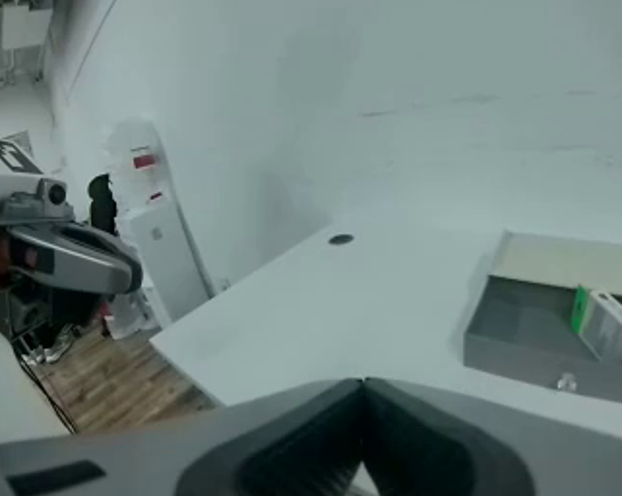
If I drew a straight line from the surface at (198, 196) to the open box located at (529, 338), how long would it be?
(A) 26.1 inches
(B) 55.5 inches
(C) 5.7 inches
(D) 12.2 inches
B

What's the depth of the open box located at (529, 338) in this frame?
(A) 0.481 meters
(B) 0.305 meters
B

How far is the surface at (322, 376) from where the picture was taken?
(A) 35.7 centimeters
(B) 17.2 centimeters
A

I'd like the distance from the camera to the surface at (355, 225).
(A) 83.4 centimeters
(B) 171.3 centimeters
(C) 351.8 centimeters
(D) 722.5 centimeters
A

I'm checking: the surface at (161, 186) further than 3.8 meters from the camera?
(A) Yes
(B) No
B

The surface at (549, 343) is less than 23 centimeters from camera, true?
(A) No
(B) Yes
A

